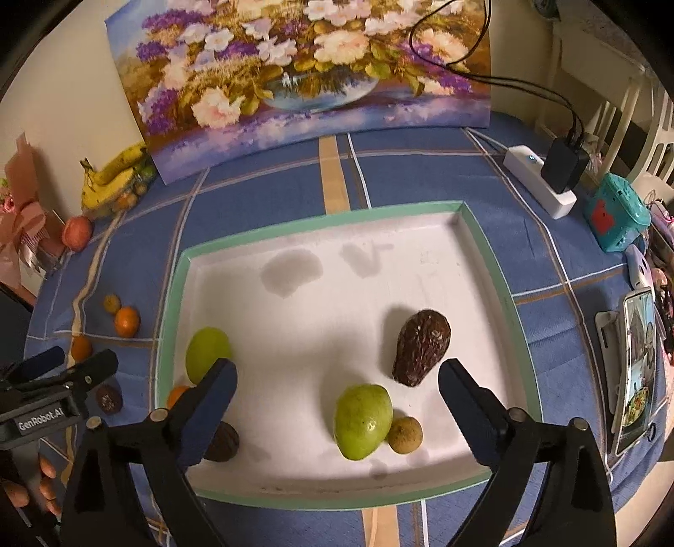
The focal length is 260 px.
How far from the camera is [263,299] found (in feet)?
0.757

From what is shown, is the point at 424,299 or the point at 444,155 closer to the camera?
the point at 424,299

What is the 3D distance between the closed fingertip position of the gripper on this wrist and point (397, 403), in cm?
8.0

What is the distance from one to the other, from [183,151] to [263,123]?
0.486 ft

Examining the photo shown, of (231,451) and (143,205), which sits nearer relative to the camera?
(231,451)

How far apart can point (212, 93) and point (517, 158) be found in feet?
1.466

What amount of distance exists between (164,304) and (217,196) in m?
0.164

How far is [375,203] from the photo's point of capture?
26.0 centimetres

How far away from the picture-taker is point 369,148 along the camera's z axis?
1.042 feet

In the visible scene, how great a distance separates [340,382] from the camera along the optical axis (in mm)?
188

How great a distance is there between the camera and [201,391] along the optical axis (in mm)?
77

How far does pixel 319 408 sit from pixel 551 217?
342 millimetres

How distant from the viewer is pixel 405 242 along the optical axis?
0.781ft

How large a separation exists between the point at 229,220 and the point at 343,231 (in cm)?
14.4

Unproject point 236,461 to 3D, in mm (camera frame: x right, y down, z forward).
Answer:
(-81, 140, 165)

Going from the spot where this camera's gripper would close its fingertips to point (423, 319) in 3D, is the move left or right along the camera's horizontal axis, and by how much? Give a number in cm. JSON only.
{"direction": "right", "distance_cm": 5.9}

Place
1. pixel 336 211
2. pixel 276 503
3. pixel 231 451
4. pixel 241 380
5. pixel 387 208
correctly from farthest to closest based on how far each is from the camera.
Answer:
pixel 336 211
pixel 387 208
pixel 241 380
pixel 231 451
pixel 276 503

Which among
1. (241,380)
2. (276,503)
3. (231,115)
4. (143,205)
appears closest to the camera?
(276,503)

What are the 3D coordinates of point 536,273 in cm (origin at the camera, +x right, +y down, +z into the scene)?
(20.1, -1.5, 20.3)

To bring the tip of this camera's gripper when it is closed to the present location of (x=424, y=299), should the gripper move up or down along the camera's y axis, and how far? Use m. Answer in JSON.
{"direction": "up", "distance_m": 0.027}

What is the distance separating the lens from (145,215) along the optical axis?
34.0 cm

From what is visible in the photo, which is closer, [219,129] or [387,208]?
[387,208]

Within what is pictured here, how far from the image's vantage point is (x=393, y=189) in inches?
10.58

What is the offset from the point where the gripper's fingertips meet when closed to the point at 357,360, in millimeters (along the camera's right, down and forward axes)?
(16, 19, 65)

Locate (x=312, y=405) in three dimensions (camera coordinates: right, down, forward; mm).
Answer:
(-17, 88, 182)

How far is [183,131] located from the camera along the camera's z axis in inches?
12.15

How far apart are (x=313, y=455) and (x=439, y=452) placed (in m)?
0.094
